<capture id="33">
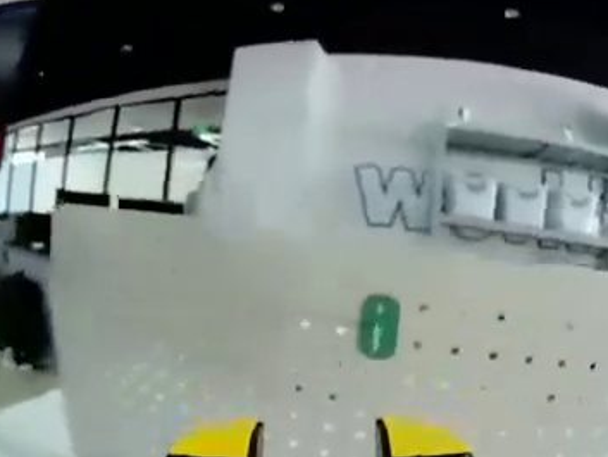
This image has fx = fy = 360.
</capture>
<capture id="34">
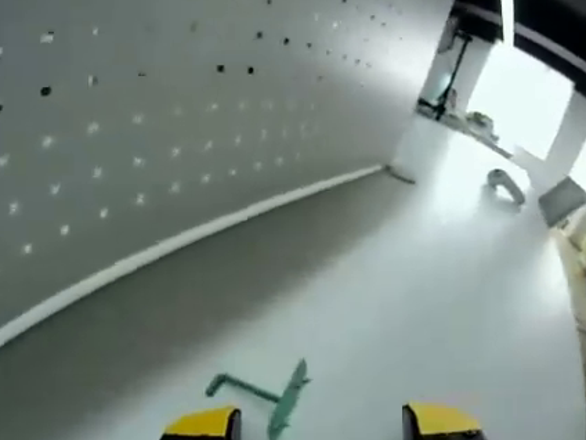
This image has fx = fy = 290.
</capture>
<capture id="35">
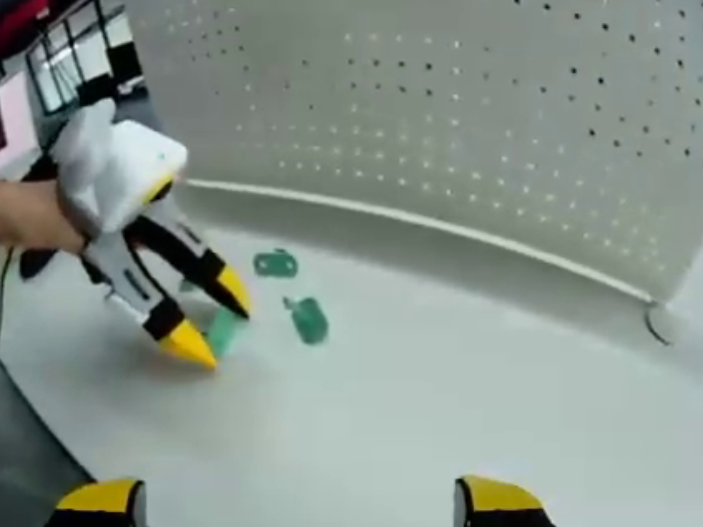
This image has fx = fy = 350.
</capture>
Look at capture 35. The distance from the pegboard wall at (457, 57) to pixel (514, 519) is 32.4 cm.
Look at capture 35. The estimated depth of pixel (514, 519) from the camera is 6.0 cm.
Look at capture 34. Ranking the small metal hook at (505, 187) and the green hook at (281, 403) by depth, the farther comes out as the small metal hook.
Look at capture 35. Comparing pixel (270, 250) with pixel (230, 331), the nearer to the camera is pixel (230, 331).
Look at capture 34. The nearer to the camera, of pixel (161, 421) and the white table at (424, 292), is pixel (161, 421).
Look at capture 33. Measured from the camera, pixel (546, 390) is 18.9 cm away.
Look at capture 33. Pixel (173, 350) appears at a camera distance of 29.0 cm.
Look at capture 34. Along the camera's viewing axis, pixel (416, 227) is 31.7 cm out.
